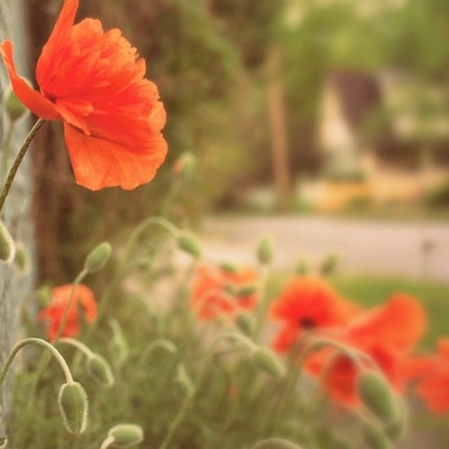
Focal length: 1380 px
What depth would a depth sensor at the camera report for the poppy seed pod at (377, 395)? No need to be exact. 29 inches
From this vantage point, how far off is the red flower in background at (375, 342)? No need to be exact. 38 inches
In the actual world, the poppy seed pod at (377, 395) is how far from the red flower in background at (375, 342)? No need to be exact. 9 inches
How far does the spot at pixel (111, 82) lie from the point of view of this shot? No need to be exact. 24 inches
